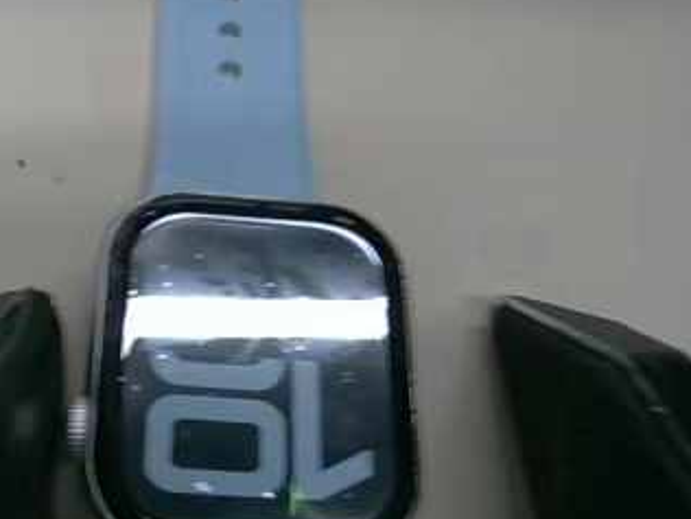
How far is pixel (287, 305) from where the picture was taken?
3.7in

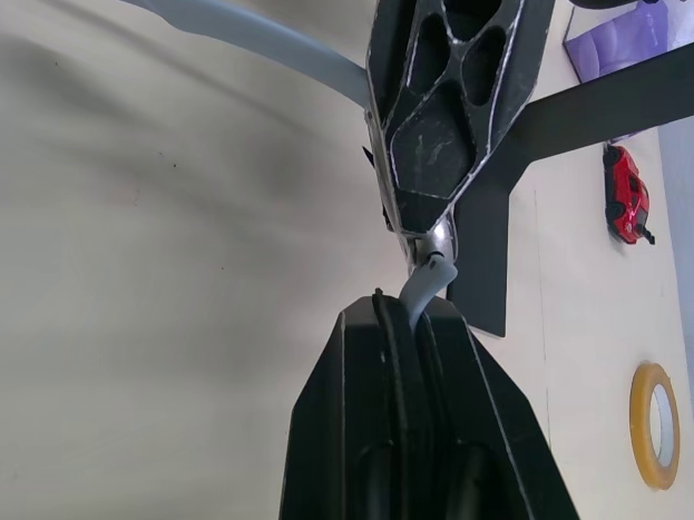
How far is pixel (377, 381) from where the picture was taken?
2.6in

